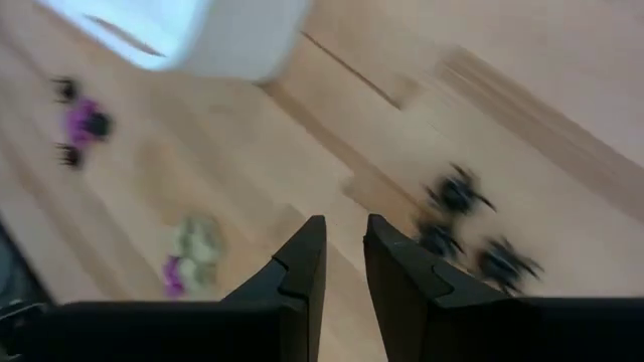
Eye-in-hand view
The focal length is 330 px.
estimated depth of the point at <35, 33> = 316 mm
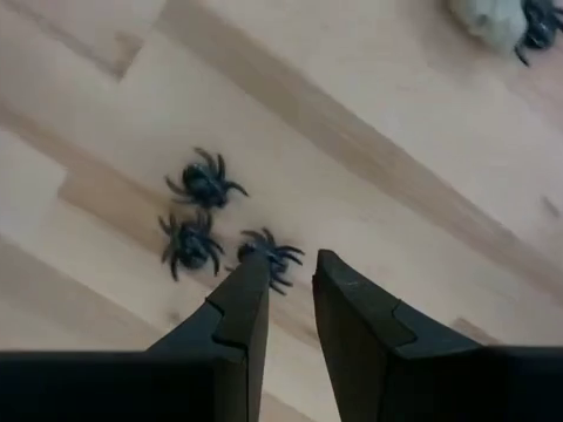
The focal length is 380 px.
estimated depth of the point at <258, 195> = 164 mm
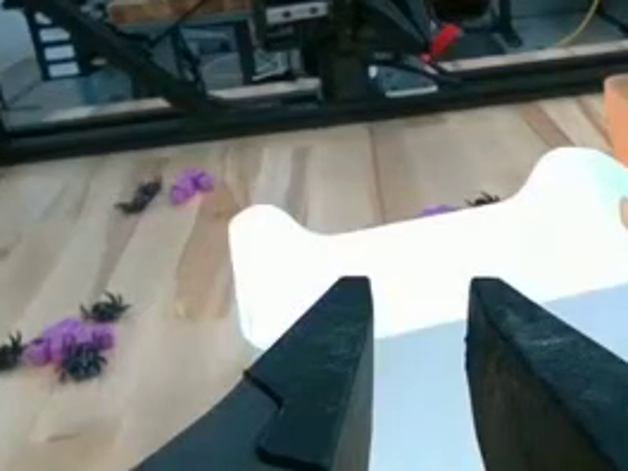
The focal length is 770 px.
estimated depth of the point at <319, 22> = 544 mm
